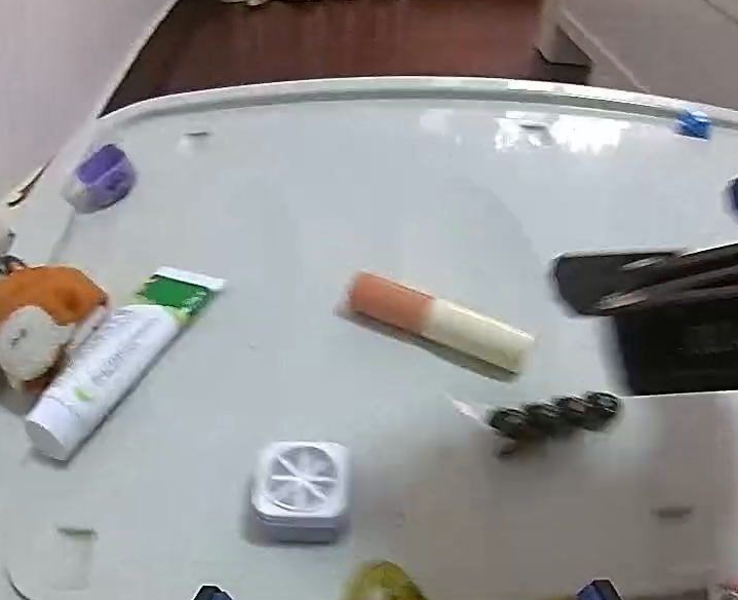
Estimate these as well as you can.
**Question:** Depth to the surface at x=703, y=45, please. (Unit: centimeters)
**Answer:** 76.6 centimeters.

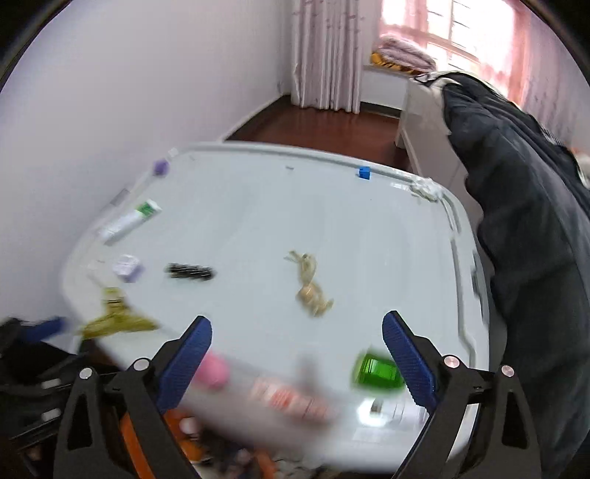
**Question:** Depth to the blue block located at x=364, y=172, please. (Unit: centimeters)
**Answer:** 37.1 centimeters.

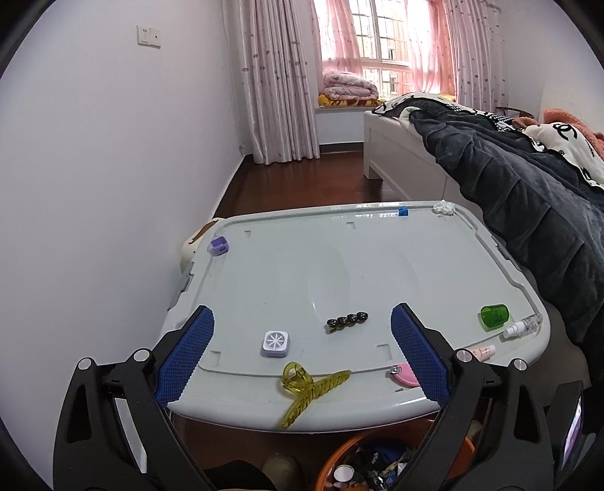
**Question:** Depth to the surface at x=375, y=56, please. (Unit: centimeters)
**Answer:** 189.8 centimeters.

